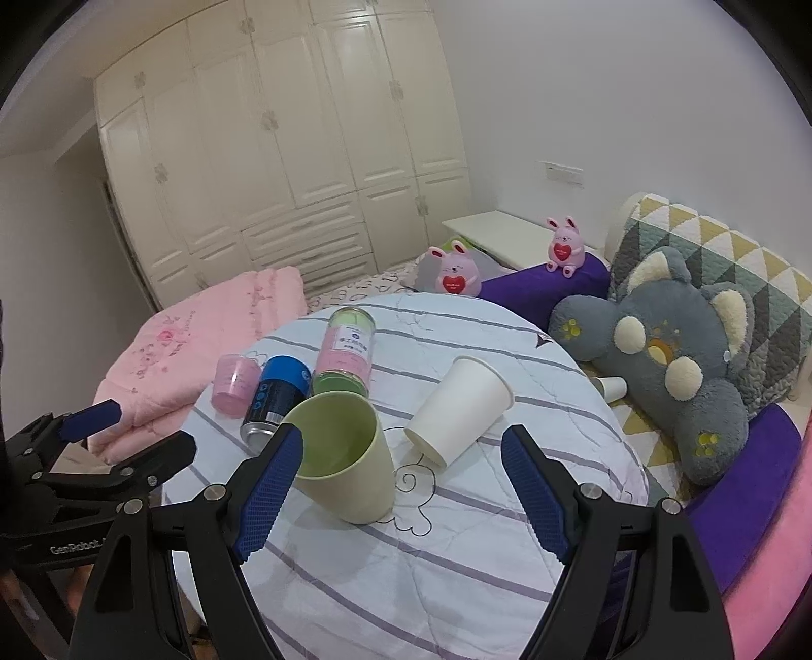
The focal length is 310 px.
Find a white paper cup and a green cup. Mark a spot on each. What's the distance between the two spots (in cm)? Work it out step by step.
White paper cup: at (472, 395), depth ≈ 26.3 cm
Green cup: at (348, 470), depth ≈ 18.1 cm
Offset across the image ≈ 10.0 cm
Depth offset = 26.3 − 18.1 = 8.2 cm
Straight-line distance = √(offset across the image² + depth offset²) = √(10.0² + 8.2²) = 12.9 cm
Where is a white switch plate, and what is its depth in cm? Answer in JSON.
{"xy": [556, 172], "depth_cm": 112.7}
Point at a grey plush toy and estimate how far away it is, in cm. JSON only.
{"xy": [652, 337], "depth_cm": 54.0}
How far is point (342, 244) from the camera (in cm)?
197.4
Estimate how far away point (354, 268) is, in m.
2.08
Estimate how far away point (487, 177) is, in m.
1.71
